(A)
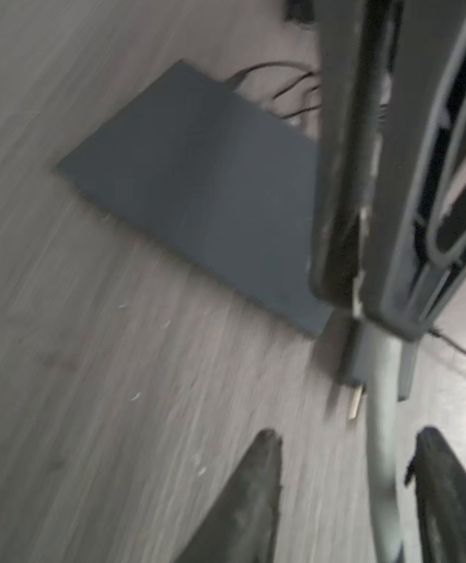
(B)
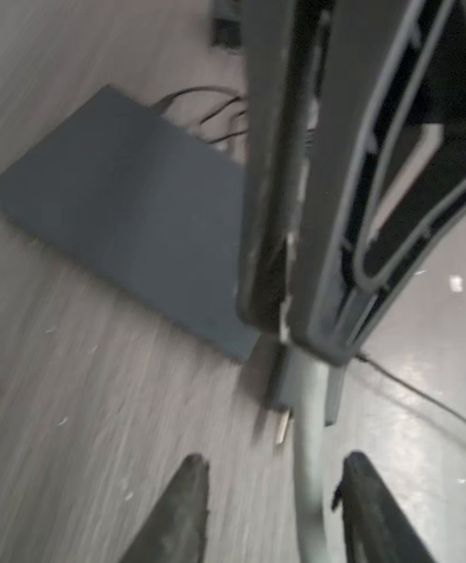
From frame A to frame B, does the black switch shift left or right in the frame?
left
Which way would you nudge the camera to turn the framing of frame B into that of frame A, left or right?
left
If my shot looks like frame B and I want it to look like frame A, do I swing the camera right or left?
left
